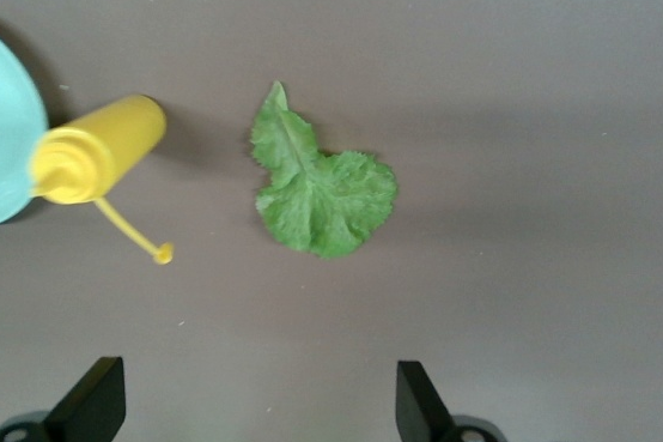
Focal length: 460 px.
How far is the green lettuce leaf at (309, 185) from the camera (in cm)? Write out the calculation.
Real span ≈ 14.2 cm
Endpoints: (251, 141), (371, 232)
Apparent span = √((371 − 251)² + (232 − 141)²) = 151 px
Distance = focal length × real span / apparent span = 460 × 14.2 / 151 = 43.3 cm
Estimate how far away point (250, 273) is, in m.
0.465
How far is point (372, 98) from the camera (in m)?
0.400
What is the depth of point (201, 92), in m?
0.396
